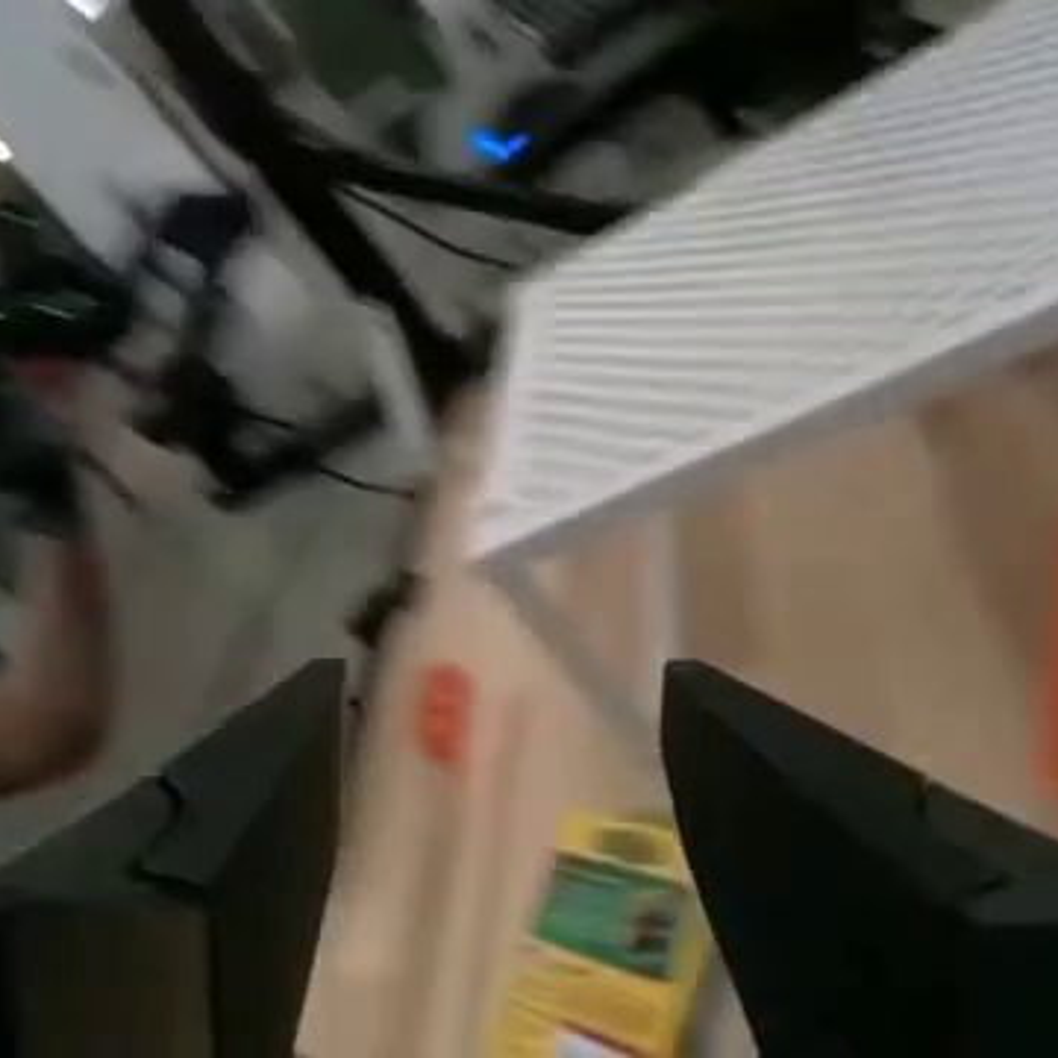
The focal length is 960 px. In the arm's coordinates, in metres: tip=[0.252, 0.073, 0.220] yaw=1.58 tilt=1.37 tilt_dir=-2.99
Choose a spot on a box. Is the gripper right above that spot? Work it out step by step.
Box: at (615, 912)
Going straight down, the gripper lands: below the picture
Error right in the picture ≈ -0.084 m
Error up in the picture ≈ 0.130 m
Picture right, in the arm's axes = (cos(yaw), sin(yaw)) = (cos(1.58), sin(1.58)) = (-0.009, 1.000)
Picture up, in the arm's axes = (-sin(yaw), cos(yaw)) = (-1.000, -0.009)
Move = error right × picture right + error up × picture up = -0.084 × (-0.009, 1.000) + 0.130 × (-1.000, -0.009) = (-0.129, -0.085) m
Goal = tip + move = (0.252, 0.073) + (-0.129, -0.085) = (0.123, -0.012) m
Distance to move = √((-0.129)² + (-0.085)²) = 0.154 m
Lined up (within 0.02 m)? 0.154 ≥ 0.02, so no
